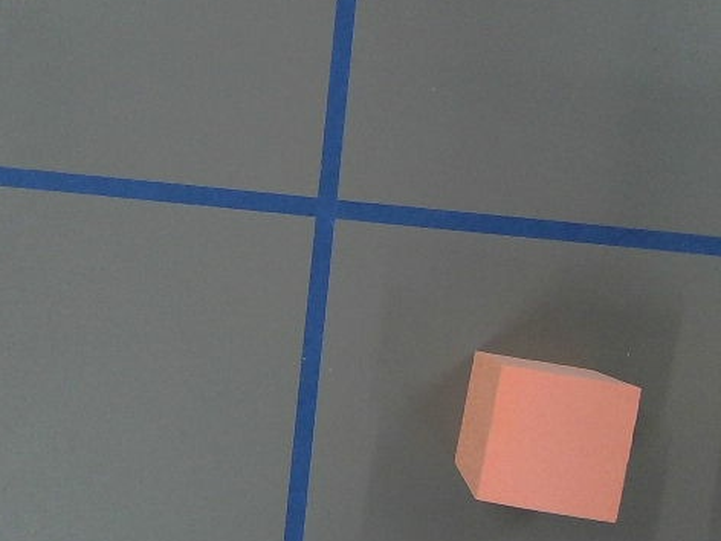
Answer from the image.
The depth of point (297, 214) is 364 mm.
The distance between the lens and point (575, 249) is 369 mm.
From the viewpoint of this photo, point (349, 3) is 362 mm away.
The camera is separated from point (54, 255) by 360 mm.
Point (49, 307) sits 360 mm from the camera.
Measured from the camera, point (199, 9) is 359 mm away.
Relative to the camera, point (599, 16) sits at a depth of 367 mm.
